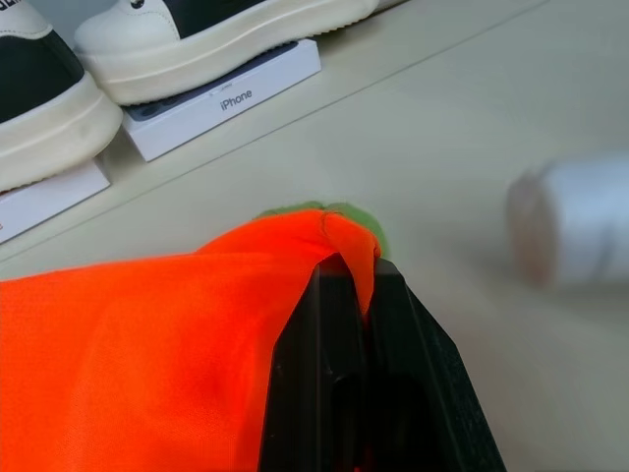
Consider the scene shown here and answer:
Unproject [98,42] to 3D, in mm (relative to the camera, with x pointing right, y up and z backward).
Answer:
(-158, 144, -283)

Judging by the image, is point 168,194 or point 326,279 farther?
point 168,194

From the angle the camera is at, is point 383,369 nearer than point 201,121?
Yes

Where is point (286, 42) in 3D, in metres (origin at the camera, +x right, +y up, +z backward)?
(-0.023, 0.167, -0.331)

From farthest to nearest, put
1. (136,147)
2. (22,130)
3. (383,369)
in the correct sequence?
(136,147) → (22,130) → (383,369)

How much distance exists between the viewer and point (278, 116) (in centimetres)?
30.7

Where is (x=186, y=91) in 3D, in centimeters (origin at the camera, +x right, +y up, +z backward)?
(-10.3, 11.8, -31.2)

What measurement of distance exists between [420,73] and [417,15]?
12.9cm

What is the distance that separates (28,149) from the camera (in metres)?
0.245

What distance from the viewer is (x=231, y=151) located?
287 mm

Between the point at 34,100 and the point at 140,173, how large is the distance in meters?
0.079

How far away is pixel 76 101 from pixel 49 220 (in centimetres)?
8.9

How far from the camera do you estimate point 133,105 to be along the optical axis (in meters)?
0.314

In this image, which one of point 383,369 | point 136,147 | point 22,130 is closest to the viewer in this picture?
point 383,369

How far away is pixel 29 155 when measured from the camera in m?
0.247

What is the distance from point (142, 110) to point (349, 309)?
29.9 cm

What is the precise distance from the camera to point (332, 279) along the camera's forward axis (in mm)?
75

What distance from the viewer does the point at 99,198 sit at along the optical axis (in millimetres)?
284

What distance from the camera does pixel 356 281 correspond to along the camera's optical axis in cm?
7.4

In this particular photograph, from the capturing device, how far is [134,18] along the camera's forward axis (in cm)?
27.9

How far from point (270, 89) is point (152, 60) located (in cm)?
9.3

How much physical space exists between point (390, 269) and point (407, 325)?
1.4cm

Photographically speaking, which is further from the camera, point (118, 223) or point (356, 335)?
point (118, 223)
